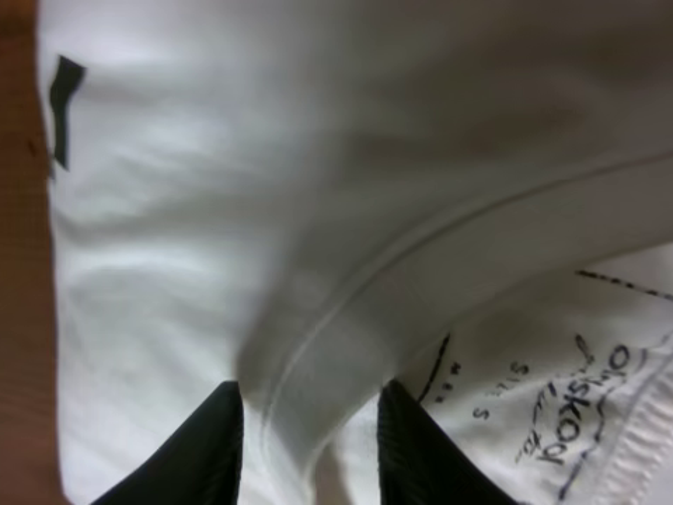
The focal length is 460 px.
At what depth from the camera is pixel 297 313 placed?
0.106 m

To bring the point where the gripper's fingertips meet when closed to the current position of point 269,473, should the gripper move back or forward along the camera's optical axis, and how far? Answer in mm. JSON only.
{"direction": "forward", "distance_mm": 20}

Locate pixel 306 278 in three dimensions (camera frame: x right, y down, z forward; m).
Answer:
(-0.007, 0.006, 0.105)

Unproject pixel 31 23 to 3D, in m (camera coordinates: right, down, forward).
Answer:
(-0.095, -0.071, 0.135)

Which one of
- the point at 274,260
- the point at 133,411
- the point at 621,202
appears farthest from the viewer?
the point at 133,411

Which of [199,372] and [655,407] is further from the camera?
[199,372]

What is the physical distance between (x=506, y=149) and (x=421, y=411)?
0.052 metres

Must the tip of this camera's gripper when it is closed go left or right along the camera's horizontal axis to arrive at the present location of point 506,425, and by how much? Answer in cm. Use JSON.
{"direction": "right", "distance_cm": 4.1}

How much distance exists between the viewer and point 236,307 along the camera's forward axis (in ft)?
0.363

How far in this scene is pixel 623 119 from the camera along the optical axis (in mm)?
85

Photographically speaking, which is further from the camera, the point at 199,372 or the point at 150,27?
the point at 199,372

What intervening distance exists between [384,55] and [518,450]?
8.7 cm

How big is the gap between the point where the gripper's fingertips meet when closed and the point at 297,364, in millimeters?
15

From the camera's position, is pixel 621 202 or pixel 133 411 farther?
pixel 133 411

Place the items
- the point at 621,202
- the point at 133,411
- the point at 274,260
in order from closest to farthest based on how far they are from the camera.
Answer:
the point at 621,202 < the point at 274,260 < the point at 133,411

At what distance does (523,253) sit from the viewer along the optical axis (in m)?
0.090

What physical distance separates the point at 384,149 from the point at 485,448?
2.67 inches

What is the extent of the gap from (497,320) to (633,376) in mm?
29

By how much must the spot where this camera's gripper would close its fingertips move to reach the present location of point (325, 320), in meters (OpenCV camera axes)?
(0.003, -0.019, 0.009)

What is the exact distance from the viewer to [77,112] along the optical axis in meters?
0.102

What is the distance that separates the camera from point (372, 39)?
3.54 inches

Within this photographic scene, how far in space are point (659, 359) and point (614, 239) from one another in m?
0.026

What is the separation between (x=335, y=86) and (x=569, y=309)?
0.212 ft

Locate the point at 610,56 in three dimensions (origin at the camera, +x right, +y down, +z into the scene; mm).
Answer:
(48, -35, 83)

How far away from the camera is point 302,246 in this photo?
10.4 cm

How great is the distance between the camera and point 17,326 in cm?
19.9

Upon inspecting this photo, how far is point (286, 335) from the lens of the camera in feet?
0.353
